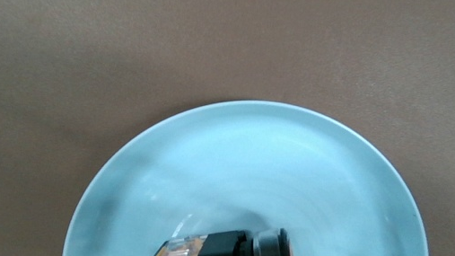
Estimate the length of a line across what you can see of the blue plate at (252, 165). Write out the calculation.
Physical span: about 17.3 cm
Edges: (70, 225), (422, 225)
Span in pixels = 422 - 70 = 352 px
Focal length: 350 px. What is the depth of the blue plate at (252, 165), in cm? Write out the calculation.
Depth = focal length * physical span / span in pixels = 350 * 17.3 / 352 = 17.2 cm
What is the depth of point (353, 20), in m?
0.176
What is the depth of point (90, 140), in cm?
18.0
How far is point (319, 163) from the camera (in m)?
0.183
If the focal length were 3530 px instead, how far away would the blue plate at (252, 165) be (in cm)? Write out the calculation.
Depth = focal length * physical span / span in pixels = 3530 * 17.3 / 352 = 173.5 cm
